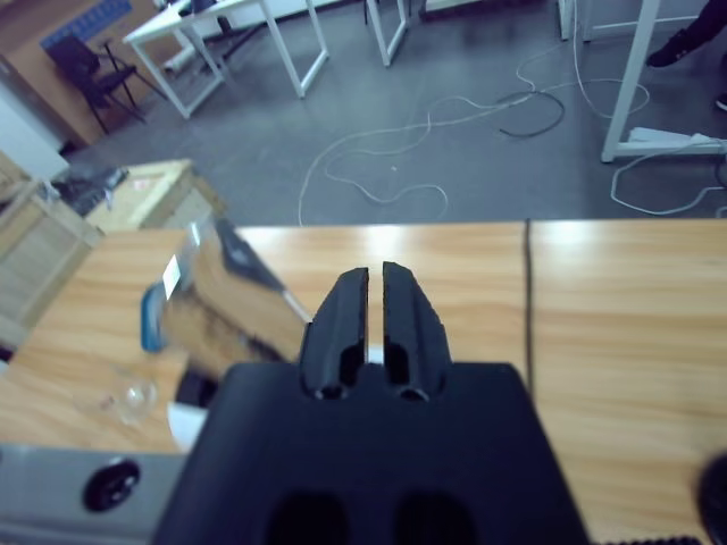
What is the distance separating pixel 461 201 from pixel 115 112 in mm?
3997

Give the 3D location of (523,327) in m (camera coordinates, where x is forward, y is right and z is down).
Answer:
(0.435, 0.194, 0.051)

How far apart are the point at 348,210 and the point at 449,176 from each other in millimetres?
568

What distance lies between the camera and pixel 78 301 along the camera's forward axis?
2.399 feet

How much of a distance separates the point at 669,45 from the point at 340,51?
8.334 ft

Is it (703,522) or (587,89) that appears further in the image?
(587,89)

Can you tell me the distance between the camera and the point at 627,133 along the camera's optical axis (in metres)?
1.608

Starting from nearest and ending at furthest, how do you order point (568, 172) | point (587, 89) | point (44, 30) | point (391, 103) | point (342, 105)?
point (568, 172), point (587, 89), point (391, 103), point (342, 105), point (44, 30)

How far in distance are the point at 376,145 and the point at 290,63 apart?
1.264m

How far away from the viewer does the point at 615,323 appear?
407 millimetres

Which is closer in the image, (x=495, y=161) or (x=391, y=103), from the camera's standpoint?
(x=495, y=161)

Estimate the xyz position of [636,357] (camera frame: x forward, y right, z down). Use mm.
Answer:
(380, 299, 79)

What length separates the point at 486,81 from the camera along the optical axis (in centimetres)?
221.9

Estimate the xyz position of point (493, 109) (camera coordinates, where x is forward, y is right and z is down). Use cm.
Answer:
(201.7, 72.4, -107.0)

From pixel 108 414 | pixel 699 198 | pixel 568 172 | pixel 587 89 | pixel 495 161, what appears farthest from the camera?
pixel 587 89

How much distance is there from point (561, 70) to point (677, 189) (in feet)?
3.796

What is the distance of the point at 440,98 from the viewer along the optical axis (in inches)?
88.34

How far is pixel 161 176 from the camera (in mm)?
1373

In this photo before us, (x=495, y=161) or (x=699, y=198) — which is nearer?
(x=699, y=198)

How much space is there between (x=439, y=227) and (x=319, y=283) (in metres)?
0.222

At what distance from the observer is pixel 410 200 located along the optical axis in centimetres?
176.5

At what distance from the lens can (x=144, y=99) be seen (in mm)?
3840

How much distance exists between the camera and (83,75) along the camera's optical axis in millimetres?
3146
